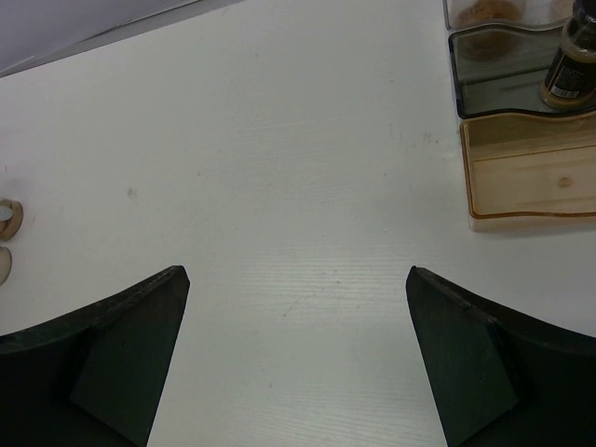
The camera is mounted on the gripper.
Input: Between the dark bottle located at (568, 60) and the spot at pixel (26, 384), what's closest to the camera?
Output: the spot at pixel (26, 384)
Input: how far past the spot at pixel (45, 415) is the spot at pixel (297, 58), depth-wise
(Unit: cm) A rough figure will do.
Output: 36 centimetres more distance.
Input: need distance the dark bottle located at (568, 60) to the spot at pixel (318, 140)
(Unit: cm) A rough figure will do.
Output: It comes to 22 centimetres.
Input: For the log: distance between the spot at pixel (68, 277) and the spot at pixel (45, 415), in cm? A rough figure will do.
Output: Roughly 50 centimetres in a straight line.
